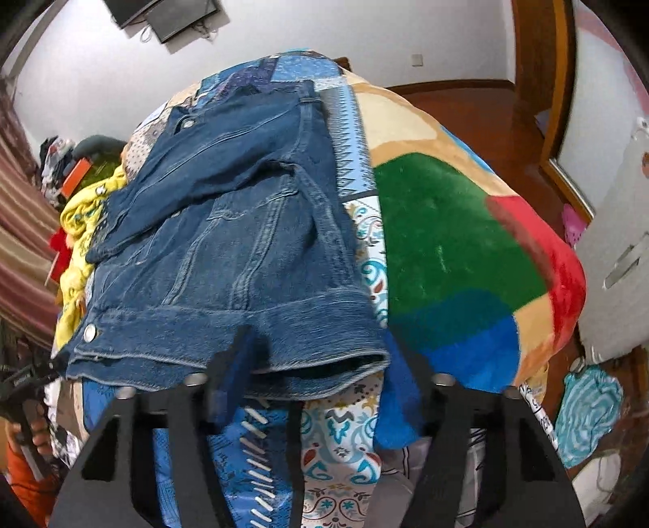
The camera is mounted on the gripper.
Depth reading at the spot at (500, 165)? 83.2 centimetres.
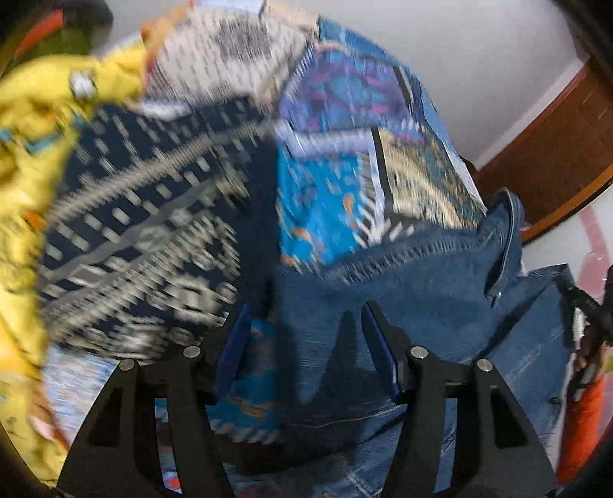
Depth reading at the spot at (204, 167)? 17.8 centimetres.
